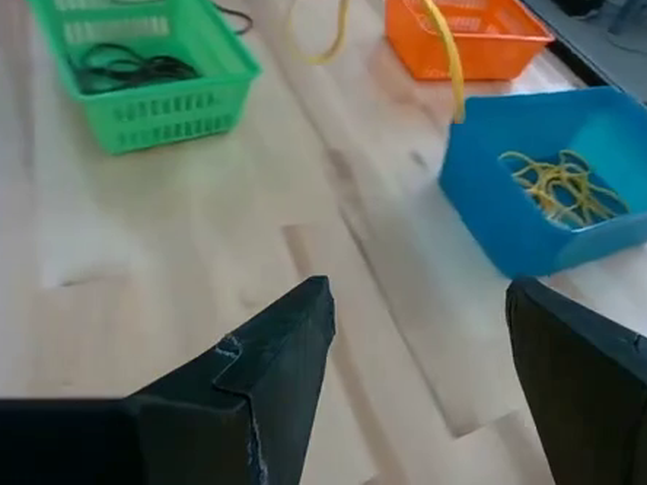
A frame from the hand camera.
Would panning the wrist camera slightly right bring the blue basket at pixel (x=593, y=121) nearer the image centre? Return JSON. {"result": "yes"}
If the orange basket at pixel (x=516, y=38) gets towed away from the middle of the image, which side goes last, right or left? Return JSON. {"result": "left"}
